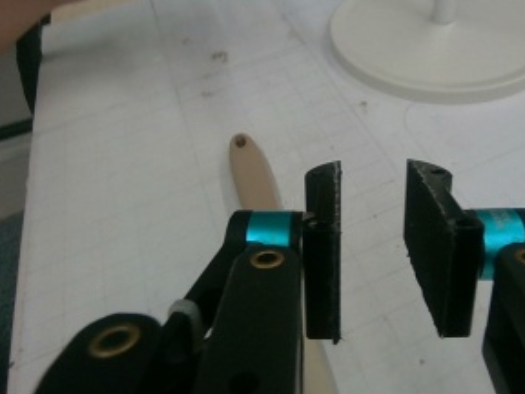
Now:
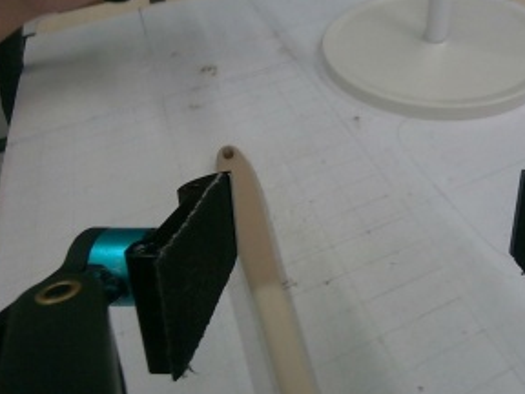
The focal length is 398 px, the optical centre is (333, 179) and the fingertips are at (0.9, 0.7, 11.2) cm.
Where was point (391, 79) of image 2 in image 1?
[397, 63]
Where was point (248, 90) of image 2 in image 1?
[258, 76]
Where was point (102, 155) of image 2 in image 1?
[123, 144]
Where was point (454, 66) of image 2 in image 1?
[461, 48]
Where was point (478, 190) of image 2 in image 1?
[481, 174]
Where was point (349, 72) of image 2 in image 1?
[356, 56]
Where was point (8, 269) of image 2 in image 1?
[44, 252]
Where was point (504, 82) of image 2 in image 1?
[510, 64]
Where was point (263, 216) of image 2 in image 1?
[274, 201]
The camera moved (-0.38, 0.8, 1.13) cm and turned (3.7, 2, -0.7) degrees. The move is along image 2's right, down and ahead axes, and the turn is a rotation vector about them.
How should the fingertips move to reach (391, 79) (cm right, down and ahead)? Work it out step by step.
In image 1: (397, 63)
Lens distortion: small
Without the rotation = (397, 63) rotated by (-3.7, -2, 0.7) degrees = (383, 92)
Disparity in y = 92 - 79 = 13 px
Pixels from centre = 92 - 179 = -87 px
Depth = (focal length · move down - pixels from centre · move ahead) / disparity = (398 · 0.8 - (-87) · 1.13) / 13 = (318.4 - (-98.31)) / 13 = 416.71 / 13 = 32.1 cm
Right of the camera = (x - centre x) · depth / focal length = (391 - 333) · 32.1 / 398 = 4.7 cm
Down from the camera = (y - centre y) · depth / focal length = (79 - 179) · 32.1 / 398 = -8.1 cm
From the fingertips = (right, down, depth) - fingertips = (4.7, -8.1, 32.1) - (0.9, 0.7, 11.2) = (3.8, -8.8, 20.9) cm
Would the fingertips close on that exact spot? no
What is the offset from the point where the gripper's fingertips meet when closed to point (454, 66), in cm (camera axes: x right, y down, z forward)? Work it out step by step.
In image 1: (461, 48)
Lens distortion: small
Without the rotation = (461, 48) rotated by (-3.7, -2, 0.7) degrees = (445, 79)
Disparity in y = 79 - 66 = 13 px
Pixels from centre = 79 - 179 = -100 px
Depth = (focal length · move down - pixels from centre · move ahead) / disparity = (398 · 0.8 - (-100) · 1.13) / 13 = (318.4 - (-113)) / 13 = 431.4 / 13 = 33.2 cm
Right of the camera = (x - centre x) · depth / focal length = (454 - 333) · 33.2 / 398 = 10.1 cm
Down from the camera = (y - centre y) · depth / focal length = (66 - 179) · 33.2 / 398 = -9.4 cm
From the fingertips = (right, down, depth) - fingertips = (10.1, -9.4, 33.2) - (0.9, 0.7, 11.2) = (9.2, -10.1, 22.0) cm
Would the fingertips close on that exact spot? no
